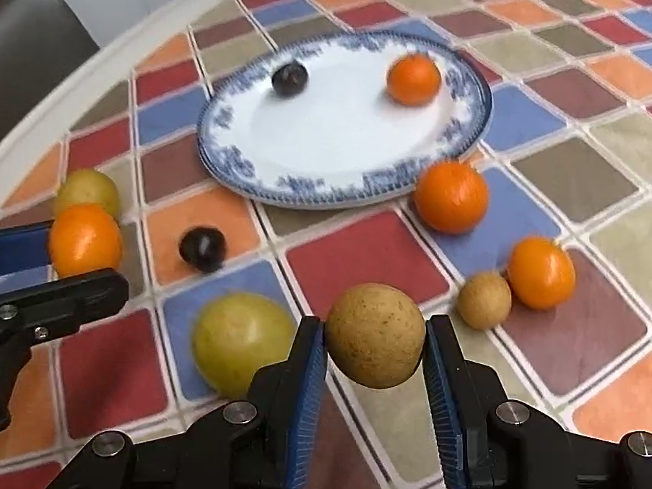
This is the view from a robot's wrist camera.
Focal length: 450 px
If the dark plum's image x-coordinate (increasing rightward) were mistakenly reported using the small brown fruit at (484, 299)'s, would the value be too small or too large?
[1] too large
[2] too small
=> 1
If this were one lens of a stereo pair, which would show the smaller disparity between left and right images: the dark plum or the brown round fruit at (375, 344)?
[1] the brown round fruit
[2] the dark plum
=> 2
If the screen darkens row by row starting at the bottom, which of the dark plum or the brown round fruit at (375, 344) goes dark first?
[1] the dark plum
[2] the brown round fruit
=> 2
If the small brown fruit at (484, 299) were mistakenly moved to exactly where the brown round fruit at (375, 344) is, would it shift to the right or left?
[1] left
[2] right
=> 1
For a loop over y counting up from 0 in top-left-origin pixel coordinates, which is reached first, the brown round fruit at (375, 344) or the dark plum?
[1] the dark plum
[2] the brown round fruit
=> 1
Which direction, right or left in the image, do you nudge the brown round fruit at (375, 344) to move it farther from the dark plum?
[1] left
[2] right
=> 2
